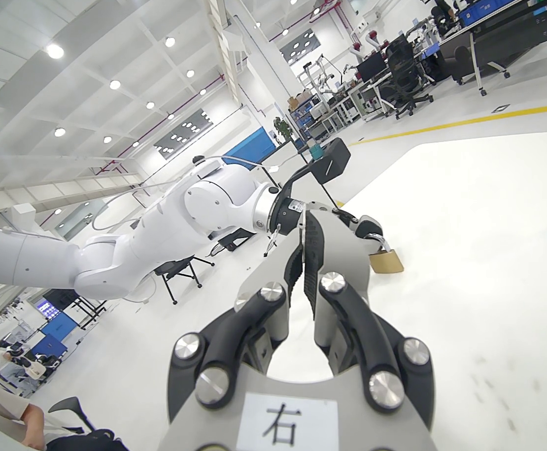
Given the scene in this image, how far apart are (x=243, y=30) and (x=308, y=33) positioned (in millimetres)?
2245

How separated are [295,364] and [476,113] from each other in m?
2.98

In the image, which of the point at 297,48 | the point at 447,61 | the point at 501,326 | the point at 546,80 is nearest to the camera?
the point at 501,326

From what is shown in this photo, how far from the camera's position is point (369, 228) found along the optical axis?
31.9 centimetres

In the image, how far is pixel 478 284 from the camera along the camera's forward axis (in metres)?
0.21

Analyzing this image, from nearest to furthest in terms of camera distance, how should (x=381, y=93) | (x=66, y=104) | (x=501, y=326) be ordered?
(x=501, y=326), (x=66, y=104), (x=381, y=93)

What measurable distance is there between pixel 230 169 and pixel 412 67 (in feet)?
15.87

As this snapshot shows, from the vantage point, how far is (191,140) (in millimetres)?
5904

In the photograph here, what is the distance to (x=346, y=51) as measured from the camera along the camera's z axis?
5351mm

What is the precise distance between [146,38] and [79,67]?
1095 millimetres

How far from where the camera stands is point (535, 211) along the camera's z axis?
22.6 centimetres

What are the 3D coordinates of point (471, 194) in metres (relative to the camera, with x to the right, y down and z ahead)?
(0.291, -0.046, 0.317)

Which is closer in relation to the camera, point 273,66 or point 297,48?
point 273,66

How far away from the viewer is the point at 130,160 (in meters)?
5.88

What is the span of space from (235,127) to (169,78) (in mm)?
1729

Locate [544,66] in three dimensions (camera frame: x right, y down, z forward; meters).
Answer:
(2.619, -1.563, 1.875)

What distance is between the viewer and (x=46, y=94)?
10.556 ft

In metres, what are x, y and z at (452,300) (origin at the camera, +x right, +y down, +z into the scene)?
(0.184, 0.077, 0.222)

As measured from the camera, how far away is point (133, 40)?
353.6 cm

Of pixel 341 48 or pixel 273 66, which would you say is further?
pixel 341 48

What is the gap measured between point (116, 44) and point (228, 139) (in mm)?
2936

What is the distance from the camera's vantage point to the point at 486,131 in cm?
174.6

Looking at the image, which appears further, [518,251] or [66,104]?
[66,104]
